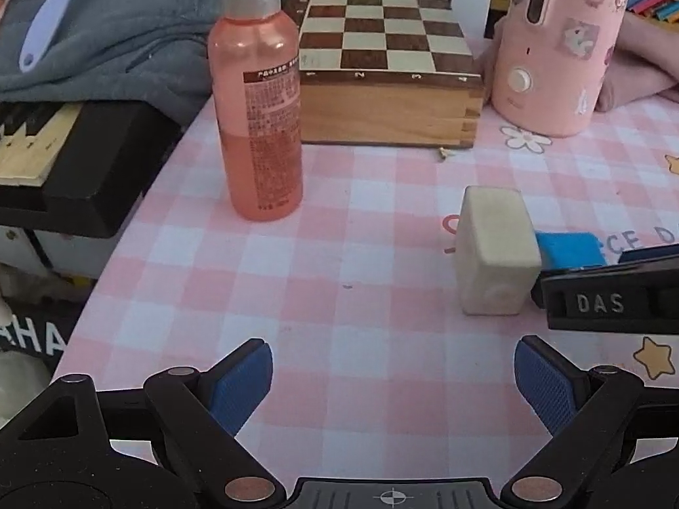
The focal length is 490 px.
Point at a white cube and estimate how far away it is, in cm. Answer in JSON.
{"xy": [497, 250], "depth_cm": 21.3}
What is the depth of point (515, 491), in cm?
5.9
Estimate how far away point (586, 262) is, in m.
0.236
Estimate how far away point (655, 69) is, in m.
0.415
